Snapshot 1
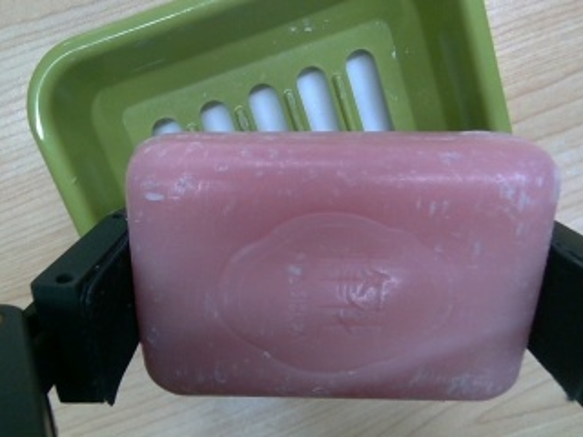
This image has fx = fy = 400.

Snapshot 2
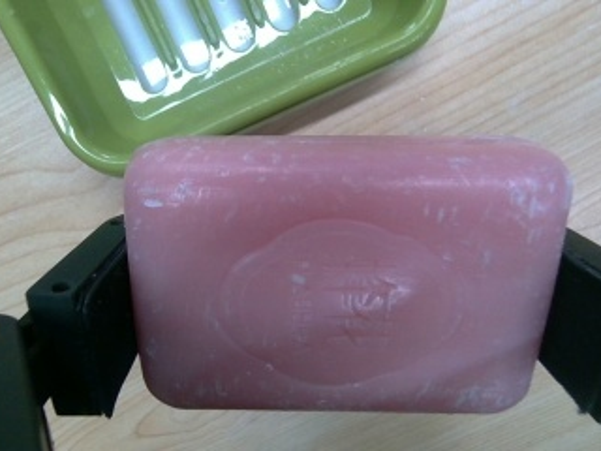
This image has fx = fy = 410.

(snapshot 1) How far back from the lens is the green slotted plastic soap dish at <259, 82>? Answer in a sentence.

The green slotted plastic soap dish at <259, 82> sits about 0.132 metres away.

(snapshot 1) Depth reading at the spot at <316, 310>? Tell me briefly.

Roughly 0.069 metres from the viewpoint.

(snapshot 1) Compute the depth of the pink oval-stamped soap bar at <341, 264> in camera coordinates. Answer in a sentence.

The camera is 0.066 metres from the pink oval-stamped soap bar at <341, 264>.

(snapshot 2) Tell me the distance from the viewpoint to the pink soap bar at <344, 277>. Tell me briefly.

Depth: 0.067 metres.

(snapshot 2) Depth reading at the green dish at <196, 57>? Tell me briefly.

Depth: 0.144 metres.

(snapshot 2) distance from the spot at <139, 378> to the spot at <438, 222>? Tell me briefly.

approx 0.169 metres

